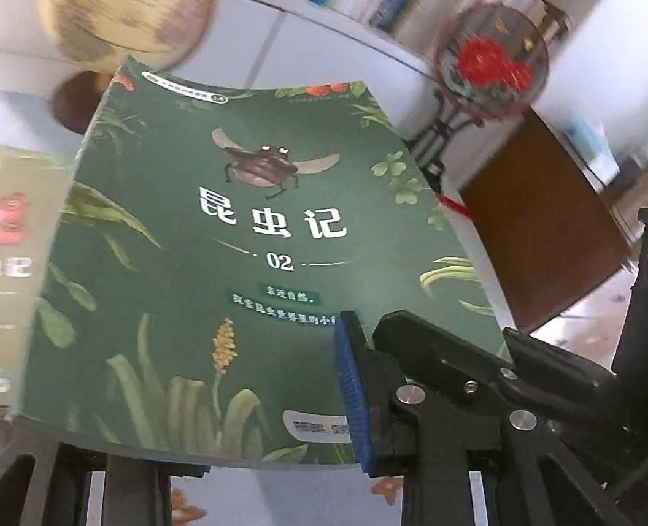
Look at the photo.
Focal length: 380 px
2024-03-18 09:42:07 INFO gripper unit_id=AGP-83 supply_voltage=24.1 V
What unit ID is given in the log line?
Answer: AGP-83
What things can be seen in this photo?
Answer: Green book, part of another book, black gripper, globe-like object, round ornament with red flowers, brown panel
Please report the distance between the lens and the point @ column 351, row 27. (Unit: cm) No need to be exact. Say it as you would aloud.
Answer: forty-seven centimetres
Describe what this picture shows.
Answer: A black gripper is at a green book with Chinese writing and a picture of a flying beetle on its cover, with a round flower ornament and a brown panel in the background.
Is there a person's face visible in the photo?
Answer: No, there is no person's face in view.
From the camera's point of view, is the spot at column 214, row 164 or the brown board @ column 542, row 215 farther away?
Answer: the brown board @ column 542, row 215
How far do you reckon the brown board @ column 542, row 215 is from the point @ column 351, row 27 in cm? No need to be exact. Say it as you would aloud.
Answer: forty-six centimetres
